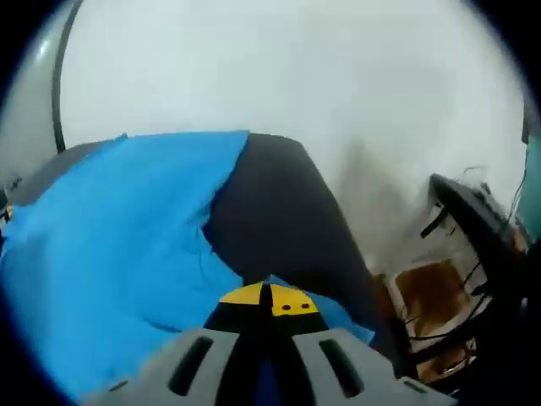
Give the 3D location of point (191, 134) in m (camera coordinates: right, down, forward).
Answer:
(-0.214, -0.186, 0.436)

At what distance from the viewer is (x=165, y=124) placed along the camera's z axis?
49.5 cm

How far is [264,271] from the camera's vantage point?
0.137 metres

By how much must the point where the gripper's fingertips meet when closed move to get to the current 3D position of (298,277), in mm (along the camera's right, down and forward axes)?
(12, 5, 6)

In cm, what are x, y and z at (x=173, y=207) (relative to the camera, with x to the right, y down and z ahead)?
(-10.9, 0.6, 18.4)

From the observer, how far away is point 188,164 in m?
0.271

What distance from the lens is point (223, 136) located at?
0.427 meters

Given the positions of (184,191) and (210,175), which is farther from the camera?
(210,175)

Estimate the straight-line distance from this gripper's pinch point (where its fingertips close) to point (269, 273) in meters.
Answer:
0.014

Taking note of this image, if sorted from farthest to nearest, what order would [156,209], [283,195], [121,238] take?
[283,195]
[156,209]
[121,238]

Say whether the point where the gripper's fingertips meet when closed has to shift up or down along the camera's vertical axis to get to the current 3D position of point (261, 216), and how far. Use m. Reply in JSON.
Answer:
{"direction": "up", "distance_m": 0.040}

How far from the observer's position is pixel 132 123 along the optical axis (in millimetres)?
476

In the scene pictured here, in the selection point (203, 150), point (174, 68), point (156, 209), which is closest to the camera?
point (156, 209)

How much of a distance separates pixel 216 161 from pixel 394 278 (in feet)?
4.295

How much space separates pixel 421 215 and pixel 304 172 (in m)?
0.866

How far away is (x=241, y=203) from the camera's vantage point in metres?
0.213

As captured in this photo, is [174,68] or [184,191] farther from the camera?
[174,68]

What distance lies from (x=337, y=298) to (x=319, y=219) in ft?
0.334

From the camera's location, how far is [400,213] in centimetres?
70.4

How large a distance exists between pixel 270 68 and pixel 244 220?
456mm

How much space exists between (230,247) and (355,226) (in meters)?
0.743

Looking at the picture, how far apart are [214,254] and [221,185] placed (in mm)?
120

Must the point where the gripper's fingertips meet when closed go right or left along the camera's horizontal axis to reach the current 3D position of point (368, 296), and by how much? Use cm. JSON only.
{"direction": "right", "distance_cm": 7.3}

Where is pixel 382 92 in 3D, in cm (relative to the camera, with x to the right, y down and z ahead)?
(36.6, -35.5, 41.1)

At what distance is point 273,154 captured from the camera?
1.205 feet

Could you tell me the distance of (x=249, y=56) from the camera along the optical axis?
380 mm

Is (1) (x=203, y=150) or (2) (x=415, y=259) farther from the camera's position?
(2) (x=415, y=259)
